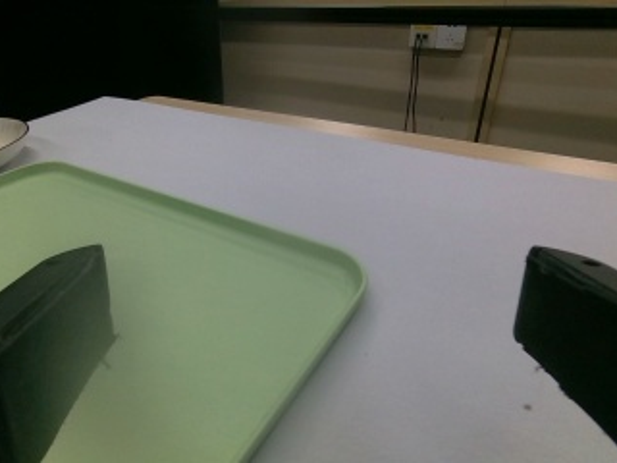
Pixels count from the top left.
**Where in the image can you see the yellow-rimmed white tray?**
Yellow-rimmed white tray not found

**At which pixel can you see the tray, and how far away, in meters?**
<155, 251>, 0.29 metres

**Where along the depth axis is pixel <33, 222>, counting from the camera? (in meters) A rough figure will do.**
About 0.33 metres

